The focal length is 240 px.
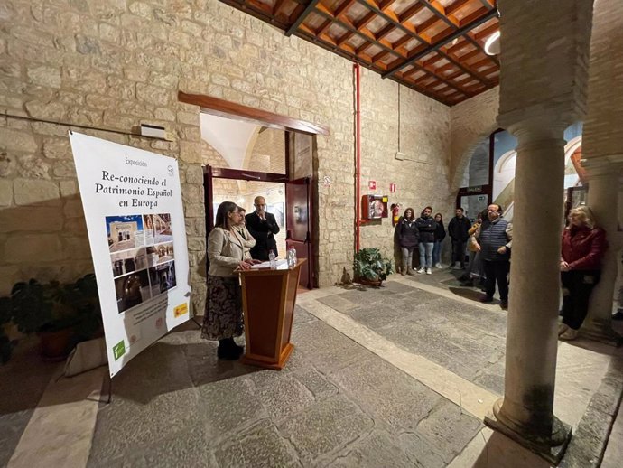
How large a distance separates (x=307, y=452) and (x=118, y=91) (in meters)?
3.93

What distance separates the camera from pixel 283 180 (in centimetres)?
476

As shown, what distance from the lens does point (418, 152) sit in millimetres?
6031

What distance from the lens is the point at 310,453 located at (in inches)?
54.6

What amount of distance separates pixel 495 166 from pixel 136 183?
319 inches

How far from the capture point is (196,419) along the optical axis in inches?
64.4

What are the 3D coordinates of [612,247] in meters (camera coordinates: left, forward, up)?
(-3.27, 2.58, -0.14)

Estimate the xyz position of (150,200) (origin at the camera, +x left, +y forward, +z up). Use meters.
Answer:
(1.47, 2.18, 0.31)

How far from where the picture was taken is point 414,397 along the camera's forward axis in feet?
5.93

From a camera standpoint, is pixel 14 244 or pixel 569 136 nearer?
pixel 14 244

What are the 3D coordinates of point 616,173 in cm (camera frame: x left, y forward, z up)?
(-339, 265, 68)

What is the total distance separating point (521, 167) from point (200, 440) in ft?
8.62

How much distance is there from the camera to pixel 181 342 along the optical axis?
8.77 feet

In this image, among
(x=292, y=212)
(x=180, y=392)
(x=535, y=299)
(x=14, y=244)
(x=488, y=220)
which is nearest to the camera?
(x=535, y=299)

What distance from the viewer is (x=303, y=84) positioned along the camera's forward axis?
163 inches

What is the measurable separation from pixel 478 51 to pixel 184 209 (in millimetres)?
6054

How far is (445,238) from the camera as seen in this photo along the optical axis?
6898mm

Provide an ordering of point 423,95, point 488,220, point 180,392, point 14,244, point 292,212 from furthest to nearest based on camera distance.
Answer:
point 423,95 > point 292,212 > point 488,220 > point 14,244 > point 180,392

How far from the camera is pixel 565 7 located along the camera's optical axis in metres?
1.29

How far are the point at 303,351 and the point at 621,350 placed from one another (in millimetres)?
3224

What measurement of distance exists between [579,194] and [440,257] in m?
2.92

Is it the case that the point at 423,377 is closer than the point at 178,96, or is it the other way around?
the point at 423,377

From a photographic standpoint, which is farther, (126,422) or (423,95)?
(423,95)
